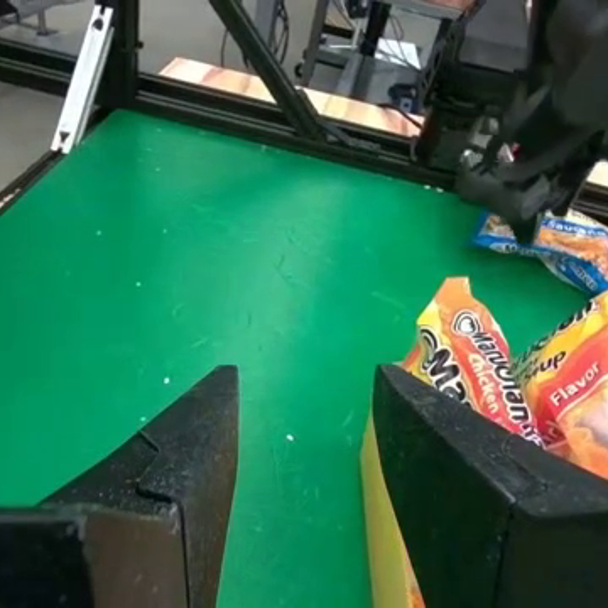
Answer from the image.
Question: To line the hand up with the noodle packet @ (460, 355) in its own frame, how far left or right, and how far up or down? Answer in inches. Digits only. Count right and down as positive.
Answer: 2.9, 2.1

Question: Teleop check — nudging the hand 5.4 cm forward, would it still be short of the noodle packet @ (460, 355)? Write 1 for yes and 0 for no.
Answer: 1

